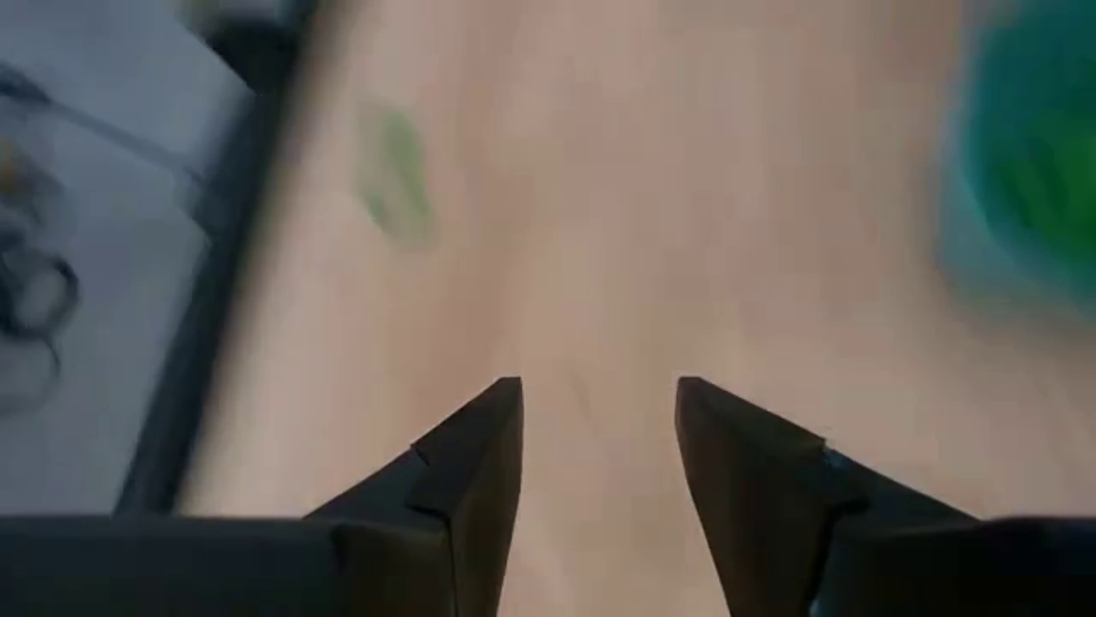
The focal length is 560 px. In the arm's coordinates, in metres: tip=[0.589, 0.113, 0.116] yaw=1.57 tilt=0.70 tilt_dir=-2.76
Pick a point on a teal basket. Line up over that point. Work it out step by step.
Teal basket: at (1033, 65)
Going straight down, the gripper lands at: (670, 444)
Error right in the picture ~ 0.138 m
Error up in the picture ~ 0.128 m
Picture right, in the arm's axes = (cos(yaw), sin(yaw)) = (cos(1.57), sin(1.57)) = (0.001, 1.000)
Picture up, in the arm's axes = (-sin(yaw), cos(yaw)) = (-1.000, 0.001)
Move = error right * picture right + error up * picture up = 0.138 * (0.001, 1.000) + 0.128 * (-1.000, 0.001) = (-0.128, 0.138) m
New position = tip + move = (0.589, 0.113) + (-0.128, 0.138) = (0.461, 0.251) m
Length of the move = sqrt((-0.128)**2 + 0.138**2) = 0.188 m
Already lined up (within 0.02 m)? 0.188 >= 0.02, so no
